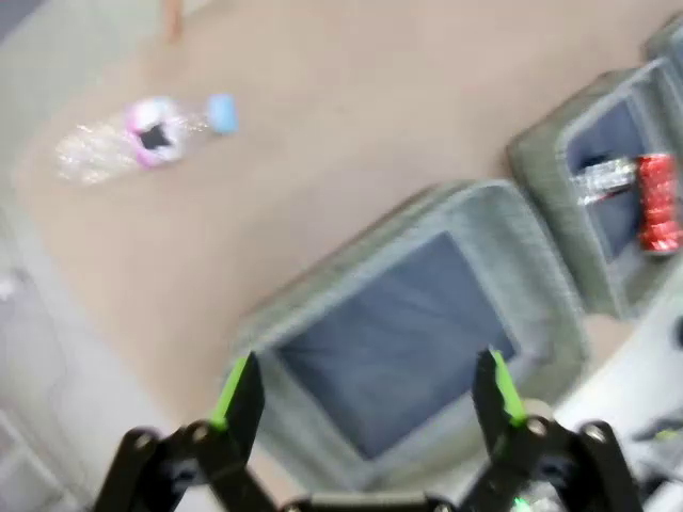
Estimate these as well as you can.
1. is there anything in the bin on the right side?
Yes, there's a crushed-looking red can and a silvery item in it.
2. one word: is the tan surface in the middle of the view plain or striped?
Plain
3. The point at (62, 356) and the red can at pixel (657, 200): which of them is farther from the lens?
the point at (62, 356)
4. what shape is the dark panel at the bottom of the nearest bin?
roughly rectangular
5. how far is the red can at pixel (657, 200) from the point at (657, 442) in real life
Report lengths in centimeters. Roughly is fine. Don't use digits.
sixty-three centimetres
